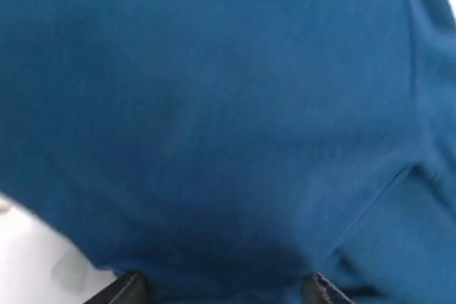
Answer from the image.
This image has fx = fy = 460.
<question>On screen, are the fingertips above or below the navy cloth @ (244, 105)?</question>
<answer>Below.</answer>
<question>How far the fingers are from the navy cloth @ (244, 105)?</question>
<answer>Approximately 5.6 centimeters.</answer>
